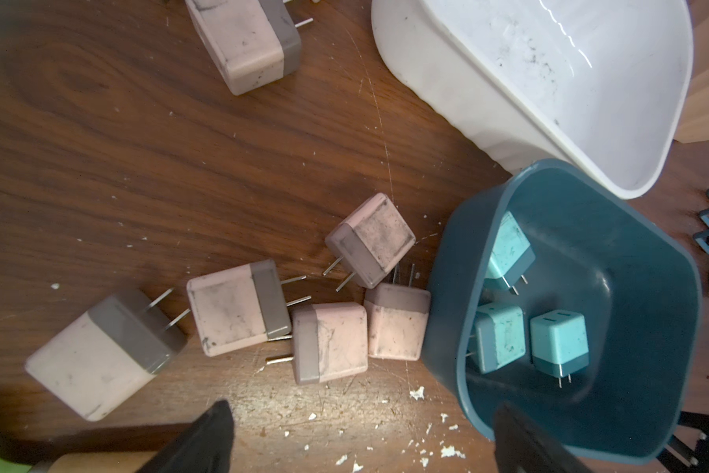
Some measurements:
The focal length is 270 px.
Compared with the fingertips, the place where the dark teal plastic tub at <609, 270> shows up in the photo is higher.
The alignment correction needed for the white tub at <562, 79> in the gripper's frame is 18.8 centimeters right and 10.9 centimeters up.
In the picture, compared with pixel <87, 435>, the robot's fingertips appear higher.
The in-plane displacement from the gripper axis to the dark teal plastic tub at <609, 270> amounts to 24.5 centimeters right and 4.4 centimeters down.
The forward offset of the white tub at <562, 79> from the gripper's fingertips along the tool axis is 22.3 centimeters.
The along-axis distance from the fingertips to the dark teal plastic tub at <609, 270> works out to 16.0 centimeters.
